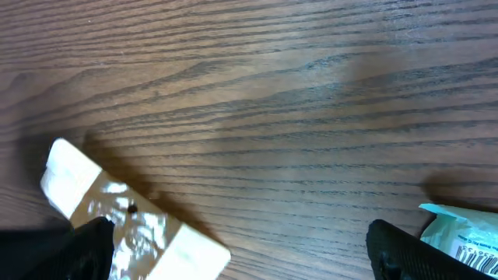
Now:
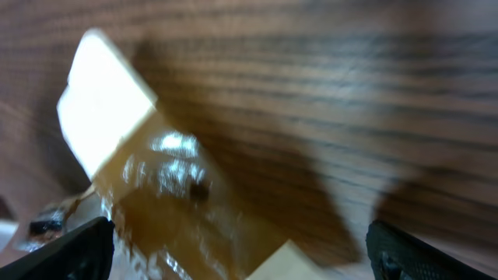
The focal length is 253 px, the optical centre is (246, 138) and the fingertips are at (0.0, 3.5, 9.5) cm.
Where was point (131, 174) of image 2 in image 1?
[93, 208]
